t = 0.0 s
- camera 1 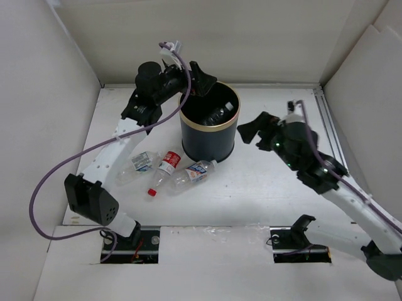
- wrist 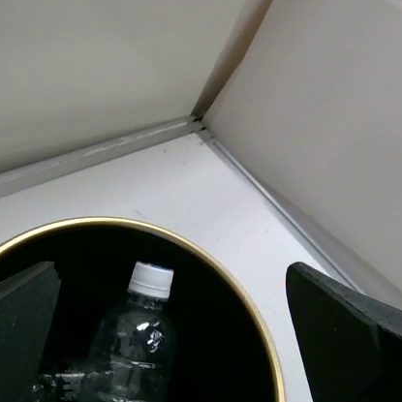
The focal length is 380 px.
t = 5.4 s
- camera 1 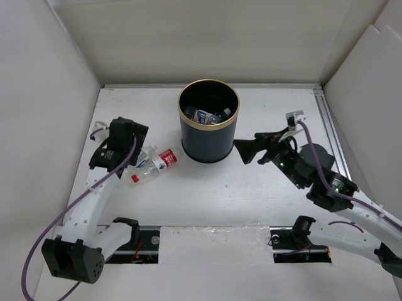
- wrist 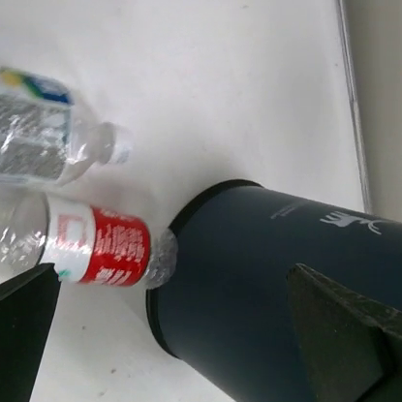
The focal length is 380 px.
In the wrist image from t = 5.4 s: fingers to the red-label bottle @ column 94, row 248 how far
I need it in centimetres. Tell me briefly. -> About 13.5cm.
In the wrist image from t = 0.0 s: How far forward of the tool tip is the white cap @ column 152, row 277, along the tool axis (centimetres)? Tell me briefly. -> 7.3cm more.
